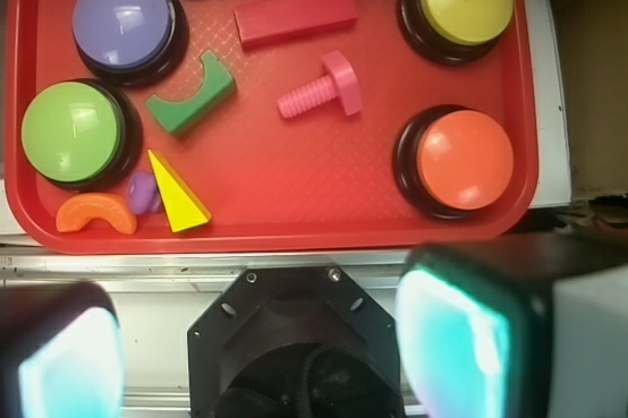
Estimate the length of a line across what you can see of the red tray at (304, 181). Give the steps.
Physical size ≈ 41.1 cm
Edge pixels: (7, 73), (531, 73)
Size in the image = 531 − 7 = 524 px
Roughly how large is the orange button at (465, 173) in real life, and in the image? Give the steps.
Physical size ≈ 7.0 cm
Edge pixels: (465, 110), (465, 209)
Size in the image = 209 − 110 = 99 px
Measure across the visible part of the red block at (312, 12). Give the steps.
Physical size ≈ 9.1 cm
Edge pixels: (238, 28), (353, 4)
Size in the image = √((353 − 238)² + (28 − 4)²) = 117 px
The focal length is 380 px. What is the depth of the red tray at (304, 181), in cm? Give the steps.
Distance = focal length × physical size ÷ size in the image = 380 × 41.1 ÷ 524 = 29.8 cm
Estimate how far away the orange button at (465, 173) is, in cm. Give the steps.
Distance = focal length × physical size ÷ size in the image = 380 × 7.0 ÷ 99 = 26.9 cm
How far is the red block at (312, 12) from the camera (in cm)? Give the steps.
Distance = focal length × physical size ÷ size in the image = 380 × 9.1 ÷ 117 = 29.6 cm
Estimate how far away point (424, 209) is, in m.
0.281
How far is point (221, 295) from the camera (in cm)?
27.0
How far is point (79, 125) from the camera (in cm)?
25.6
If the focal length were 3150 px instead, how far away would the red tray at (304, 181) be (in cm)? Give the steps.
Distance = focal length × physical size ÷ size in the image = 3150 × 41.1 ÷ 524 = 247.1 cm
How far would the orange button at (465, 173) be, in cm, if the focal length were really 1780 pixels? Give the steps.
Distance = focal length × physical size ÷ size in the image = 1780 × 7.0 ÷ 99 = 125.9 cm
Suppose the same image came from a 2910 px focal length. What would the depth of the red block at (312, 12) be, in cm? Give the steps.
Distance = focal length × physical size ÷ size in the image = 2910 × 9.1 ÷ 117 = 226.3 cm
